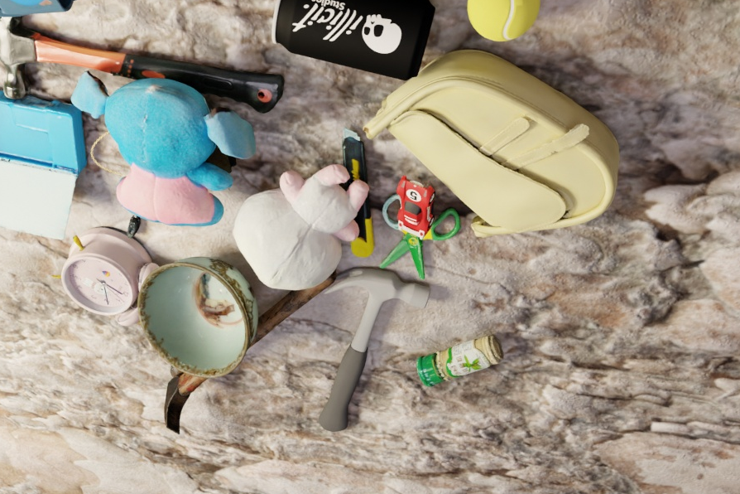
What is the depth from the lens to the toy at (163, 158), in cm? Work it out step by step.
Edge pixels: (85, 72), (216, 223)
True span across the view ≈ 22.1 cm
Span in the image = √((216 − 85)² + (223 − 72)²) = 200 px
Focal length ≈ 760 px
Depth = focal length × true span ÷ span in the image = 760 × 22.1 ÷ 200 = 84.0 cm
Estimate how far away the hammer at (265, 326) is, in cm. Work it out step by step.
Edge pixels: (173, 430), (334, 273)
True span across the view ≈ 30.0 cm
Span in the image = √((334 − 173)² + (430 − 273)²) = 225 px
Depth = focal length × true span ÷ span in the image = 760 × 30.0 ÷ 225 = 101.3 cm
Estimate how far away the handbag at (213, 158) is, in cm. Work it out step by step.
Edge pixels: (89, 148), (231, 172)
True span across the view ≈ 17.2 cm
Span in the image = √((231 − 89)² + (172 − 148)²) = 144 px
Depth = focal length × true span ÷ span in the image = 760 × 17.2 ÷ 144 = 90.8 cm
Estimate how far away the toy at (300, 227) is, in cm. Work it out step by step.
Edge pixels: (232, 230), (358, 230)
True span across the view ≈ 14.7 cm
Span in the image = 358 − 232 = 126 px
Depth = focal length × true span ÷ span in the image = 760 × 14.7 ÷ 126 = 88.7 cm
